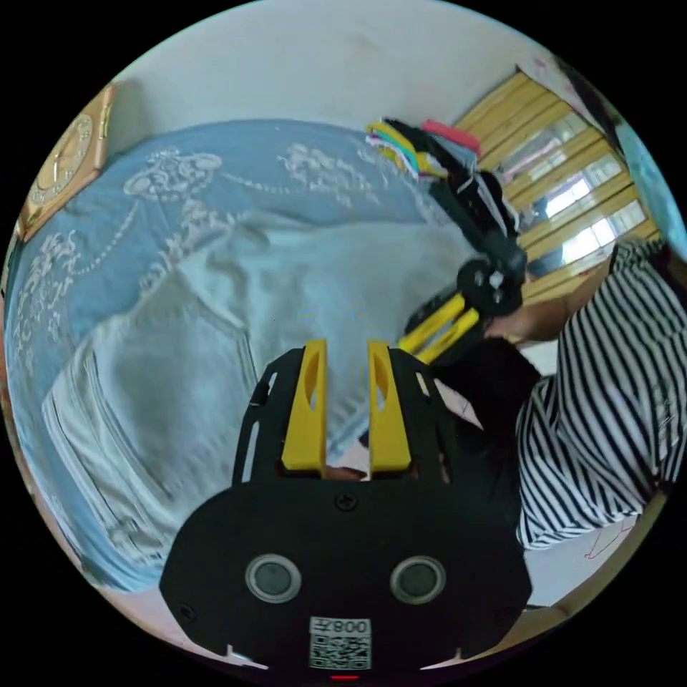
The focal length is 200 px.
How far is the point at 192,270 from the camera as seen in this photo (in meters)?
0.251

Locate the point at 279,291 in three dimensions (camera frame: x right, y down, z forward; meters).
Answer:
(-0.108, -0.091, 0.300)

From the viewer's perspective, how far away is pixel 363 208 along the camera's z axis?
487mm

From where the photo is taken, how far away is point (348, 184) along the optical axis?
1.637 ft

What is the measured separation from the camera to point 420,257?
0.480 m

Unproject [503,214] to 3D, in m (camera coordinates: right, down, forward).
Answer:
(0.714, -0.617, 0.627)

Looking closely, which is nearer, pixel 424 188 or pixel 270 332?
pixel 270 332

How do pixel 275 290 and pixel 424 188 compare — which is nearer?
pixel 275 290

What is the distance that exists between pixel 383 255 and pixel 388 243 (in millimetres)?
51

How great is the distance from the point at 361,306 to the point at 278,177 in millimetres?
423

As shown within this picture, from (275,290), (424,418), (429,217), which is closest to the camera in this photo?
(424,418)

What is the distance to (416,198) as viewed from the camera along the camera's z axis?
67.7 cm

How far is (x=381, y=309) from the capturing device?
0.366m

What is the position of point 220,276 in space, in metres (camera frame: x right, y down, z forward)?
(-0.194, -0.110, 0.258)

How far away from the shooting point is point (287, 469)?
2.40 inches

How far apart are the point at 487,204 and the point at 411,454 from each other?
1.096 m

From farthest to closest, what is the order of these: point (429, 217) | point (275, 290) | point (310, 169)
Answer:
point (429, 217)
point (310, 169)
point (275, 290)

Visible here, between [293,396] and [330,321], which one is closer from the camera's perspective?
[293,396]

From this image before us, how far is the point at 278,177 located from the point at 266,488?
613 mm

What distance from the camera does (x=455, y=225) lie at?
0.779 m

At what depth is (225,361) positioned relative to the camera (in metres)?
0.240

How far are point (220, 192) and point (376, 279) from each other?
0.402 metres

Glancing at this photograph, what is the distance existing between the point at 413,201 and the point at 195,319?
0.837 m
